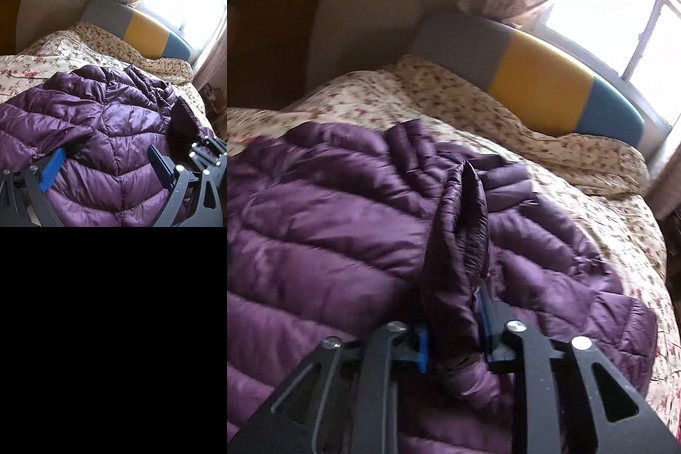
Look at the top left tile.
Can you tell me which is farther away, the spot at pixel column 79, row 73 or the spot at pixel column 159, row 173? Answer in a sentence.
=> Looking at the spot at pixel column 79, row 73 and the spot at pixel column 159, row 173, the one further back is the spot at pixel column 79, row 73.
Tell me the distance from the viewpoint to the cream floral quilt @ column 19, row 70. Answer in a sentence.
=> Measured from the camera, the cream floral quilt @ column 19, row 70 is 16.2 centimetres away.
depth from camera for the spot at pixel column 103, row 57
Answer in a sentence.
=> The depth at the spot at pixel column 103, row 57 is 48.7 centimetres.
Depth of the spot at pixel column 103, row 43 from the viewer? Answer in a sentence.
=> The distance between the lens and the spot at pixel column 103, row 43 is 68.6 centimetres.
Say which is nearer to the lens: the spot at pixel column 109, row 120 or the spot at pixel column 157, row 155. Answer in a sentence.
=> For the spot at pixel column 109, row 120 versus the spot at pixel column 157, row 155, closer to the camera is the spot at pixel column 157, row 155.
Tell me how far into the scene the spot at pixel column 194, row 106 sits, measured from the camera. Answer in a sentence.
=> The spot at pixel column 194, row 106 sits 62.4 centimetres from the camera.
